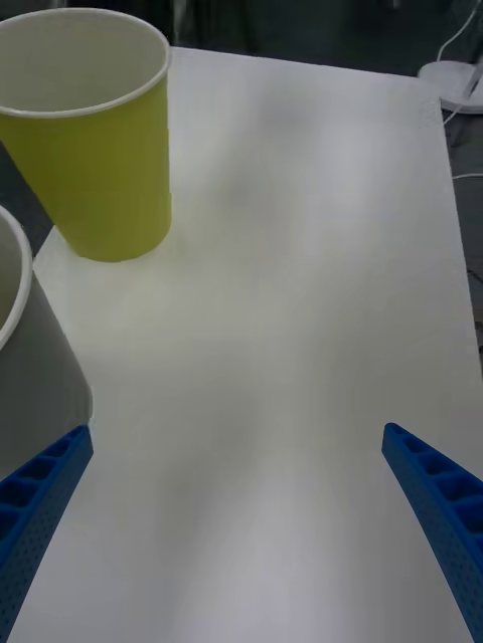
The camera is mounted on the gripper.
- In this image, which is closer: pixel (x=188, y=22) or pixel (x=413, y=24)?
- Pixel (x=188, y=22)
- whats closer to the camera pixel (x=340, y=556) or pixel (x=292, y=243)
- Pixel (x=340, y=556)
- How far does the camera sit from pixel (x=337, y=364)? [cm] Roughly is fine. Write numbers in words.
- Forty-eight centimetres
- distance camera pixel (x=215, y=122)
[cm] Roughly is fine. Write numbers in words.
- Seventy-three centimetres
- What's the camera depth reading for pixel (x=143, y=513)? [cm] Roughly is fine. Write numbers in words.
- Thirty-nine centimetres
